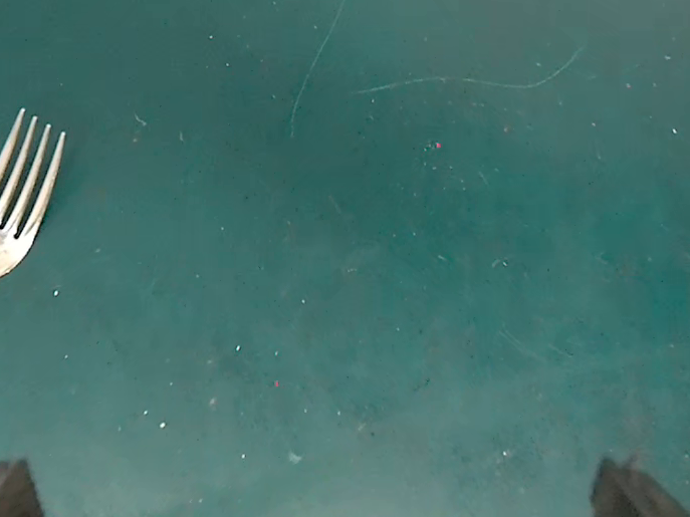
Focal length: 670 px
[request] Give the depth of point [432, 224] relative to the camera. No need to be exact.
[reply] 29 cm
[request] In three-dimensional space, how far apart are point [497, 306] and point [85, 33]? No need to be exact.
[reply] 21 cm
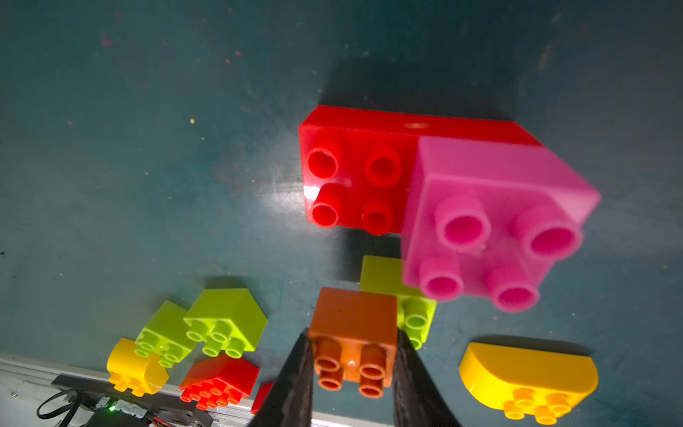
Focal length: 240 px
[request] Give the depth of the lime green brick @ [381, 275] relative to the camera. No need to be exact.
[reply] 10 cm
[request] In three-dimensional space, how far apart are point [494, 41] and the lime green brick @ [381, 275]? No need to be exact.
[reply] 8 cm
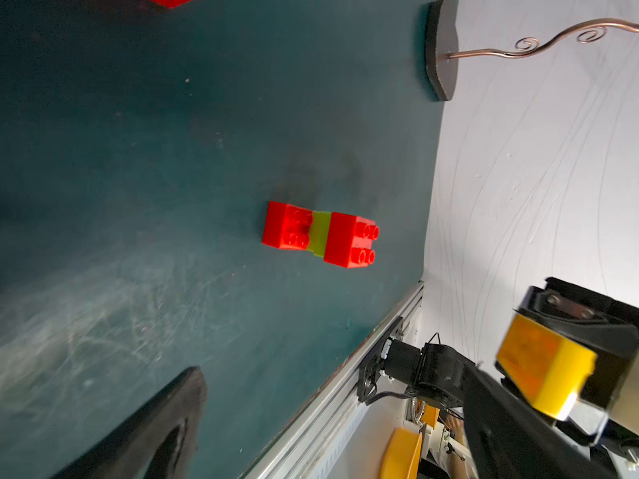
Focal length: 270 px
[request] Give the depth of the yellow round-topped lego brick @ [543, 372] relative to the camera. No need to be exact.
[reply] 12 cm
[request] In three-dimensional space, how far apart are the yellow round-topped lego brick @ [543, 372] and the copper hook stand @ [439, 53]? No need to be exact.
[reply] 49 cm
